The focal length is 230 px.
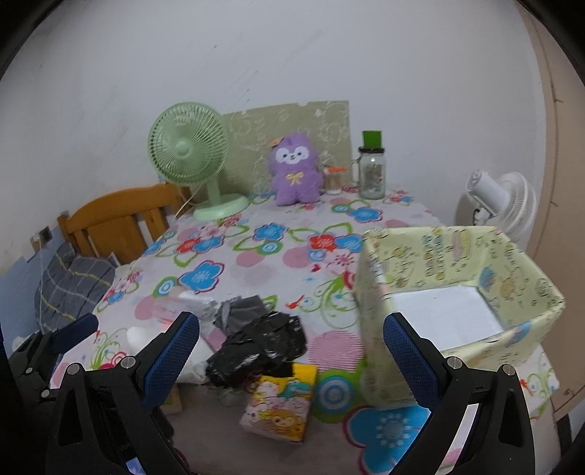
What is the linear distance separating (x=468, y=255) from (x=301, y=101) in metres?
0.609

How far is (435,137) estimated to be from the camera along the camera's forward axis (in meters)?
0.583

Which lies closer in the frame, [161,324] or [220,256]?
[161,324]

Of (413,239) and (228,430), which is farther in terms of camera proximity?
(413,239)

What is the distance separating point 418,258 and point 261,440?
9.72 inches

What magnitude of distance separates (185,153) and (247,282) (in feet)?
1.129

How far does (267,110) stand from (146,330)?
65.6 centimetres

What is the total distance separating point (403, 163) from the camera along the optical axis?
0.647 meters

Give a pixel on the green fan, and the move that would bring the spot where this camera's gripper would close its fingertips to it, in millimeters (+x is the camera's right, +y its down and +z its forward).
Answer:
(187, 154), offset (-241, -260, 319)

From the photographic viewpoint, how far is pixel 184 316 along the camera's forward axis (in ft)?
0.325

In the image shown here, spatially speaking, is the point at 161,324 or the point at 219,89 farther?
the point at 219,89

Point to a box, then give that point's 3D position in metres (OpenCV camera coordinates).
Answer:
(457,289), at (0.225, 0.052, 0.240)

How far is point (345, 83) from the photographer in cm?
53.1

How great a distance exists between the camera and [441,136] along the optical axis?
575 mm

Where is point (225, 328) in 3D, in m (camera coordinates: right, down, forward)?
(-0.071, 0.086, 0.231)

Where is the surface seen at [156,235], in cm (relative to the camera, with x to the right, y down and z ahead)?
(-54.4, -5.9, 79.9)

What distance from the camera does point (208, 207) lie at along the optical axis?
0.619 meters

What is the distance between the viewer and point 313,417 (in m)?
0.159

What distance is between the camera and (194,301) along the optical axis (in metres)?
0.261
